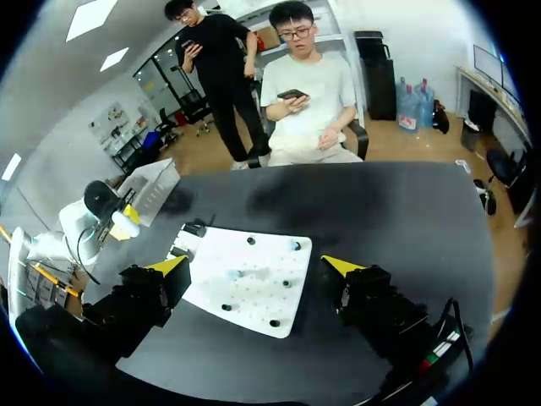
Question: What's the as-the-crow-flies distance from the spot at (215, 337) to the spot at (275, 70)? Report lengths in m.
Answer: They're about 1.019 m apart.

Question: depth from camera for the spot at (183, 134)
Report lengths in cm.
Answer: Somewhere near 369.9 cm.

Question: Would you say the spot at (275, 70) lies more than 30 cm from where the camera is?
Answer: yep

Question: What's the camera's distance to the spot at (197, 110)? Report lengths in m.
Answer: I'd estimate 2.992 m.

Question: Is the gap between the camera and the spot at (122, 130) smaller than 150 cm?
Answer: nope

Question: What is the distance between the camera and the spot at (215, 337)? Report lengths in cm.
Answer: Roughly 21.1 cm.

